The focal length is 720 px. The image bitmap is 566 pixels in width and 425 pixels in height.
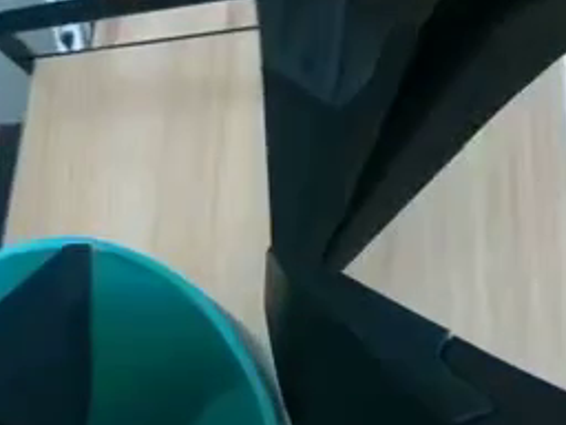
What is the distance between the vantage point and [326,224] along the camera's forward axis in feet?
0.456

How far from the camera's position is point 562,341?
0.703ft

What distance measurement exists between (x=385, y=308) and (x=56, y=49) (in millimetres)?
240

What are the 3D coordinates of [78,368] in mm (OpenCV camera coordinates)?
(-23, 18, 81)

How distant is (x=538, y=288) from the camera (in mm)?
220

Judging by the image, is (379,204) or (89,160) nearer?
(379,204)

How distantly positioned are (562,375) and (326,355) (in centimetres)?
14.1

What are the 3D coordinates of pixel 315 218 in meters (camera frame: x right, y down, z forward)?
(0.005, 0.001, 0.138)

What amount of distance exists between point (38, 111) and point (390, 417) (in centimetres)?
24.1

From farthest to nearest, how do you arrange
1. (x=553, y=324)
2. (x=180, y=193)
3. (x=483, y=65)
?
(x=180, y=193), (x=553, y=324), (x=483, y=65)

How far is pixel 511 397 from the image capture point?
0.072m

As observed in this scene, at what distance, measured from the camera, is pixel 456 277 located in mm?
226

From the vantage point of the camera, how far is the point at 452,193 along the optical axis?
0.233 m

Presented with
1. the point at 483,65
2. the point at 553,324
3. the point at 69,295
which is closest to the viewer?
the point at 69,295

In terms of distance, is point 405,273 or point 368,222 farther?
point 405,273

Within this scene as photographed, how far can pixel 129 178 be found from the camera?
26.3 cm

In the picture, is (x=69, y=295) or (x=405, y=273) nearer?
(x=69, y=295)

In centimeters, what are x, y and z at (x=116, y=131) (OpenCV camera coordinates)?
(-6.4, -3.1, 27.1)

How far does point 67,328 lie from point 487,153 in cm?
18.2

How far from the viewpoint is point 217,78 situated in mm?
266

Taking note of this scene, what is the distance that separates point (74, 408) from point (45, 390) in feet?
0.053

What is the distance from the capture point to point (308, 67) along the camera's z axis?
0.420 ft

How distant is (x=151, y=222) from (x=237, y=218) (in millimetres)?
32
